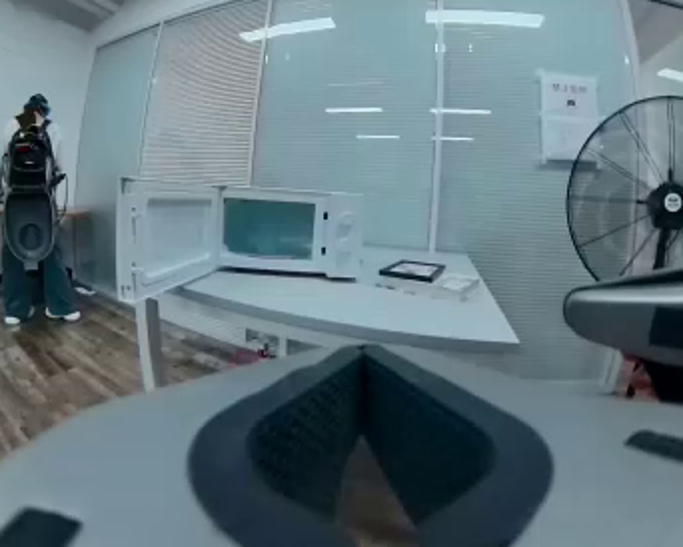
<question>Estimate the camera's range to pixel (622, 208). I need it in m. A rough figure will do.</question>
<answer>It's roughly 0.96 meters from the lens.</answer>
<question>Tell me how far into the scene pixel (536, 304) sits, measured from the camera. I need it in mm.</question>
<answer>That's 1398 millimeters.</answer>
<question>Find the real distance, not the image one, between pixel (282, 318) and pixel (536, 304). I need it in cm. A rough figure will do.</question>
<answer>Close to 134 centimeters.</answer>
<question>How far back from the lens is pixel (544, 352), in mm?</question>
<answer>Roughly 1433 millimeters.</answer>
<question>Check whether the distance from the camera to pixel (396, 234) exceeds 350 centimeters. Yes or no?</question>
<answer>no</answer>
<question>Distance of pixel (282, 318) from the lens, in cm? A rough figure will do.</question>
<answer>Roughly 65 centimeters from the viewpoint.</answer>
